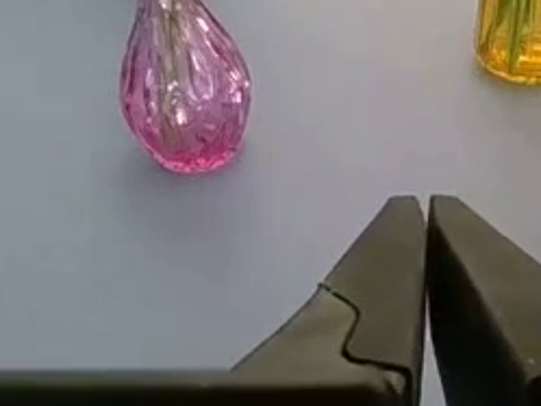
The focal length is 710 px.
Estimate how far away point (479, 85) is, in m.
0.38
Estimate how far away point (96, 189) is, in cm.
32.7
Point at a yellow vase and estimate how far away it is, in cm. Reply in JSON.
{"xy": [535, 20], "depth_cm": 37.3}
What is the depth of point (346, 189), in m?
0.32
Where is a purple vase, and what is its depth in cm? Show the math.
Pixel: (183, 83)
Edge pixels: (128, 51), (234, 44)
Apparent span = √((234 − 128)² + (51 − 44)²) = 106 px
Actual span ≈ 4.7 cm
Depth = focal length × actual span ÷ apparent span = 710 × 4.7 ÷ 106 = 31.5 cm
